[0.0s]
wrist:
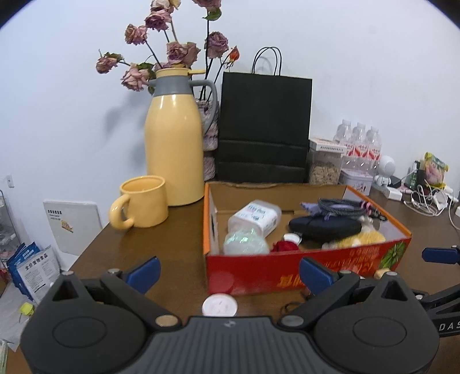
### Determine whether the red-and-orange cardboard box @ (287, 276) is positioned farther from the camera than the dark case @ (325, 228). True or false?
False.

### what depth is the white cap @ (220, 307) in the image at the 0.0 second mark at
Approximately 22.9 centimetres.

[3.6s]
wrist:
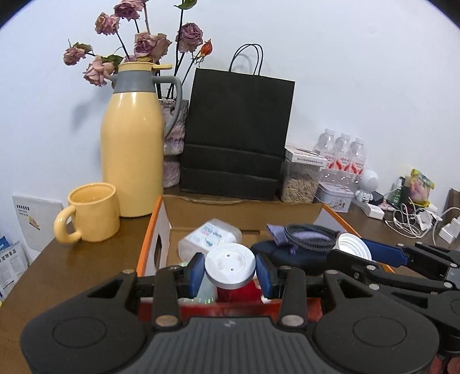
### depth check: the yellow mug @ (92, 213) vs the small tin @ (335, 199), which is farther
The small tin.

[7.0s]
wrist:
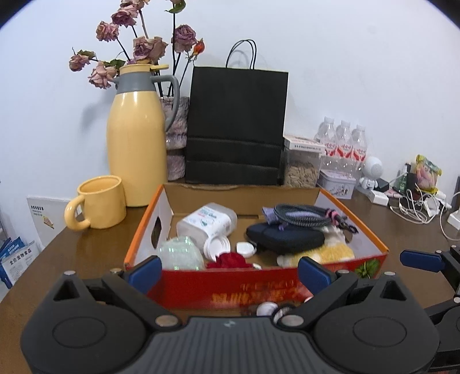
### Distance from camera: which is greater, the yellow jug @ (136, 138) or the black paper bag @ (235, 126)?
The black paper bag.

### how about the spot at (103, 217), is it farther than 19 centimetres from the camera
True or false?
True.

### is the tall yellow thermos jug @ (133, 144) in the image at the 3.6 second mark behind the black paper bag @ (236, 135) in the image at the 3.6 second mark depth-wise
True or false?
False.

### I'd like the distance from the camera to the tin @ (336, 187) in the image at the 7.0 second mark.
Approximately 55.6 centimetres.

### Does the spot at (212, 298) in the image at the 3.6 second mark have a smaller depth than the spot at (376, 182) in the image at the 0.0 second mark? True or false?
True.

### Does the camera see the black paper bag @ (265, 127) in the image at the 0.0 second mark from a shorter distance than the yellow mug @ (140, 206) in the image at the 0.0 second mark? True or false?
False.

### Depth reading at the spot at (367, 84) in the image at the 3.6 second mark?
Approximately 52.5 centimetres.

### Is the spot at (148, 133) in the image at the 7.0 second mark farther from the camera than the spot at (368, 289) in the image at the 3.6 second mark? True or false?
True.

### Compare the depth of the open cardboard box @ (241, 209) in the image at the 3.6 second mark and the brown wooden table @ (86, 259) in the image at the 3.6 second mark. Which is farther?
The open cardboard box.

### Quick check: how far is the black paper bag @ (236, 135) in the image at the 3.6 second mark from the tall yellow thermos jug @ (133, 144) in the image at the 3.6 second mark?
Approximately 25.4 centimetres.

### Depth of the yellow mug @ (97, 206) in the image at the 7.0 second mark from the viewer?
Approximately 33.4 centimetres.

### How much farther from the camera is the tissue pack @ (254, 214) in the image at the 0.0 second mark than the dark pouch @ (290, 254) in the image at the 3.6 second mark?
10.2 centimetres.

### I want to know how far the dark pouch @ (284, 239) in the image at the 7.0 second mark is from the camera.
Approximately 25.6 centimetres.

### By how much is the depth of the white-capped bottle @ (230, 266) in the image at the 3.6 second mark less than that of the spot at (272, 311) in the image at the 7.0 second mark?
7.9 centimetres.

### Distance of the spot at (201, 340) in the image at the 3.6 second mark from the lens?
Approximately 5.1 centimetres.

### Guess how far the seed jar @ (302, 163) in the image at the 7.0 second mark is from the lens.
Approximately 55.1 centimetres.

